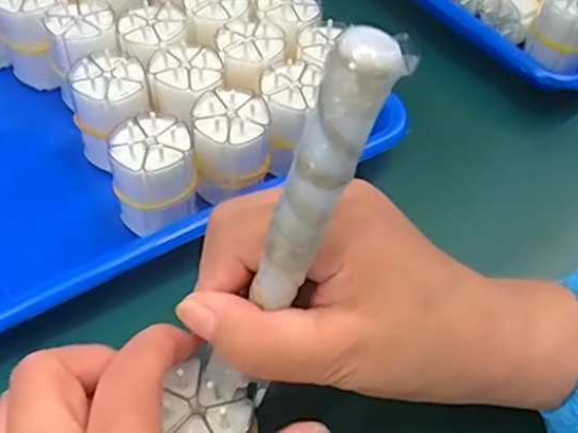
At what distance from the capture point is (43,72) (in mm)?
392

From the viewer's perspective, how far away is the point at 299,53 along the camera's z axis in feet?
1.176

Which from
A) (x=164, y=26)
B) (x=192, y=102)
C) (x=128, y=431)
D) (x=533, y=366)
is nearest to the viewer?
(x=128, y=431)

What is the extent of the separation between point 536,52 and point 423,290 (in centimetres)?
27.2

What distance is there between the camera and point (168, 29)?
0.364 metres

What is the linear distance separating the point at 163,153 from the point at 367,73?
0.171 m

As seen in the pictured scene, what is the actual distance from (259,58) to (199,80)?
3.7 cm

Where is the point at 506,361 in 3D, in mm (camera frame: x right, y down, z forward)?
(78, 52, 232)

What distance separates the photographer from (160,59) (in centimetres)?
34.7

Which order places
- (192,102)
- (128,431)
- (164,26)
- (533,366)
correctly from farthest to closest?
(164,26) > (192,102) > (533,366) > (128,431)

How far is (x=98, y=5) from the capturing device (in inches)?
14.67

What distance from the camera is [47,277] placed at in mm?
331

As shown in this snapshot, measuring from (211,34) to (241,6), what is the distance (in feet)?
0.098

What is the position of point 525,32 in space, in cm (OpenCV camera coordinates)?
(16.1, -12.6, 44.1)

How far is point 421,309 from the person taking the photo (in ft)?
0.709

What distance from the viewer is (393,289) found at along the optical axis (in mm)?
213

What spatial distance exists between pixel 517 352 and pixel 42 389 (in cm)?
16.4

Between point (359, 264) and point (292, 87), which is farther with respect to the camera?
point (292, 87)

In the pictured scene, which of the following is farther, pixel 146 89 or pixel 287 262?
pixel 146 89

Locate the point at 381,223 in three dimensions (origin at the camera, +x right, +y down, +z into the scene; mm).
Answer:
(31, 2, 219)

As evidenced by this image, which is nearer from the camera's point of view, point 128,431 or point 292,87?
point 128,431

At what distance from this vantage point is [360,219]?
21.4 centimetres

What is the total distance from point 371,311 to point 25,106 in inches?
12.46
